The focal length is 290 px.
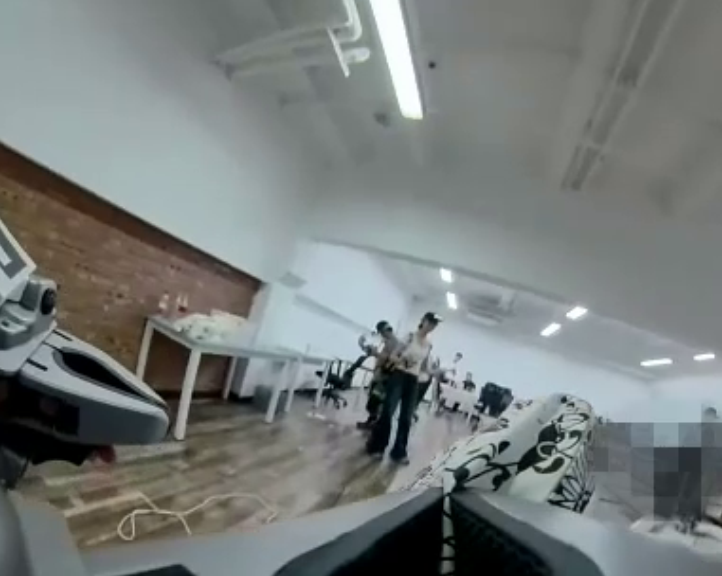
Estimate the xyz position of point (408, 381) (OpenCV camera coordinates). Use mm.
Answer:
(518, 1078, 3147)

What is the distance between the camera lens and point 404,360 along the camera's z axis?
10.472 ft

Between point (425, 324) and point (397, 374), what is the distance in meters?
0.681

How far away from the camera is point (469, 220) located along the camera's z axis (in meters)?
3.198

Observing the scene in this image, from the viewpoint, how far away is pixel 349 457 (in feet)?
8.876

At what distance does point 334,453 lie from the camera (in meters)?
2.737

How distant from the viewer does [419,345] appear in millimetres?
3254

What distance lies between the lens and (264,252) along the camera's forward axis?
12.464 feet

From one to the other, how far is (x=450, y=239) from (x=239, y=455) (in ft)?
10.162

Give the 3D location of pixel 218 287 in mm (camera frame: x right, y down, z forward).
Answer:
(-1610, -47, 3296)

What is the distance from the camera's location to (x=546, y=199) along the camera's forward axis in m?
2.808

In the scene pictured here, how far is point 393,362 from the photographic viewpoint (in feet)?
10.623

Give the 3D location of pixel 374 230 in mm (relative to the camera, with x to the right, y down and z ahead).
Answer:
(155, -739, 3735)

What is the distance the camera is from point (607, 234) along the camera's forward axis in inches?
95.75
